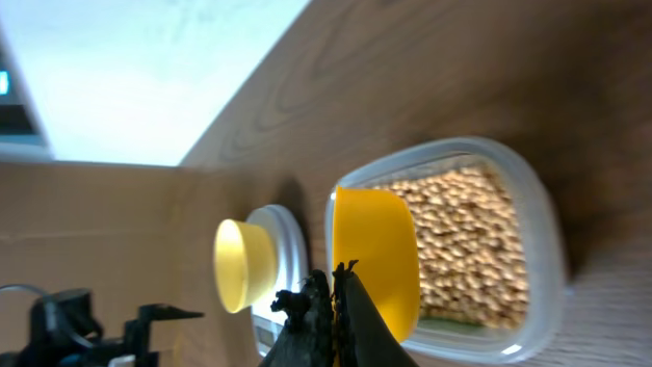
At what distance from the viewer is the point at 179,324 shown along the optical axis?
106.0 cm

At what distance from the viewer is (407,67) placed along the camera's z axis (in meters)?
0.307

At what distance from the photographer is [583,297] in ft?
0.629

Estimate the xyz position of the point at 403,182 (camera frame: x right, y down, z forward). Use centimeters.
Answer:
(5.4, -0.1, 23.3)

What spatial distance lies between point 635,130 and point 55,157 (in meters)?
1.282

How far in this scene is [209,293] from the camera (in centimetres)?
79.6

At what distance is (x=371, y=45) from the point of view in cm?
34.8

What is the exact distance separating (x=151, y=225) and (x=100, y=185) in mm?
197

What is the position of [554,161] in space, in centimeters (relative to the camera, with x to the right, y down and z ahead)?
(13.9, -1.3, 20.5)

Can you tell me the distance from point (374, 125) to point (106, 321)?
1.075 metres

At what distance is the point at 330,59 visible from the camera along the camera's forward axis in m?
0.411

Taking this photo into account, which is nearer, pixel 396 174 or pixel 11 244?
pixel 396 174

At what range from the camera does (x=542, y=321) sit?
0.484 feet

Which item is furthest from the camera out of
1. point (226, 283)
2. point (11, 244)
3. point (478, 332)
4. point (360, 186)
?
point (11, 244)

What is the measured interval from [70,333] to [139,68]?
1.376ft

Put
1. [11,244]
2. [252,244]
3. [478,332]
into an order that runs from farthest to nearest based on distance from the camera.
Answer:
[11,244] → [252,244] → [478,332]

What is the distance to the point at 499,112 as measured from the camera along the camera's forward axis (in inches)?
9.26

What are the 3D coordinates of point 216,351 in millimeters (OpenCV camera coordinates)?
(-239, 368, 734)

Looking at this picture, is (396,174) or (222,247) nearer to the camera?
(396,174)

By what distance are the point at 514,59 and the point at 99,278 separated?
3.899 feet

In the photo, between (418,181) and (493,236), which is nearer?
(493,236)

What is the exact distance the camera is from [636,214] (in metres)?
0.174

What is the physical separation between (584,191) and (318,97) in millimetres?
306
